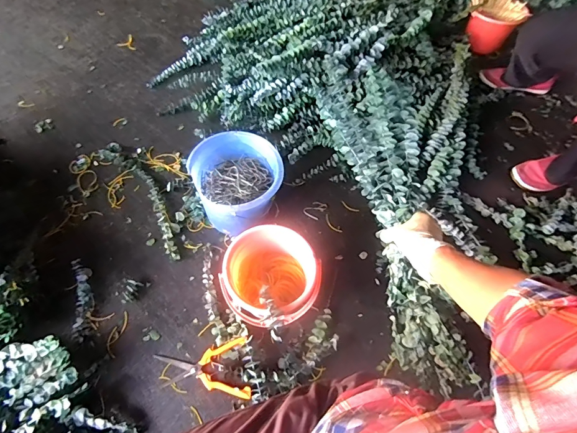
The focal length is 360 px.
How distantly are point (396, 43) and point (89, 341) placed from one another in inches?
45.18

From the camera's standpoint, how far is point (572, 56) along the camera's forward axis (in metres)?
1.049

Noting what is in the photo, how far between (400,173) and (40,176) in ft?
3.256

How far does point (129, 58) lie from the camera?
4.049 ft

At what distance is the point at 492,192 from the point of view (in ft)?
3.430

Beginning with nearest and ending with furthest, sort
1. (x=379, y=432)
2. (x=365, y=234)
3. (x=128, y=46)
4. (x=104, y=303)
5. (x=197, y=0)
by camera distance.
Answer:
1. (x=379, y=432)
2. (x=104, y=303)
3. (x=365, y=234)
4. (x=128, y=46)
5. (x=197, y=0)

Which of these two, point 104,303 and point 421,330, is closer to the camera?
point 421,330

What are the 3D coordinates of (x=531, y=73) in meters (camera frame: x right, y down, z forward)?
(0.699, -0.416, 1.111)

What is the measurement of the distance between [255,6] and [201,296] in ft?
3.184

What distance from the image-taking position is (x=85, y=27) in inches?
51.71

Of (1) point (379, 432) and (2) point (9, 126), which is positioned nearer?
(1) point (379, 432)

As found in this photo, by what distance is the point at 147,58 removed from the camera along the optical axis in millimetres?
1225

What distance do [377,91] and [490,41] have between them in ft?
3.050

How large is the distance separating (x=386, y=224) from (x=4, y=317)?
0.810 metres

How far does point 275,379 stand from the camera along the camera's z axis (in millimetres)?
760

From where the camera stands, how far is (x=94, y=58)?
1237mm

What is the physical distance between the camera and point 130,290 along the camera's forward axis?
83.5 centimetres

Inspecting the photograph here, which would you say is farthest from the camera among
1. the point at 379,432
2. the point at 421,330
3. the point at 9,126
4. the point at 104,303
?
the point at 9,126

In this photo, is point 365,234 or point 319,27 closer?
point 365,234

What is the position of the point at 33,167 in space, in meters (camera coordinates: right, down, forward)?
(-0.768, -0.147, 0.998)

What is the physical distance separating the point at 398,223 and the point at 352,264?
1.060 feet

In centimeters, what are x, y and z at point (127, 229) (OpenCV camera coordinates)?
(-44.2, 3.7, 93.0)

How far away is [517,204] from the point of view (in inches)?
40.76
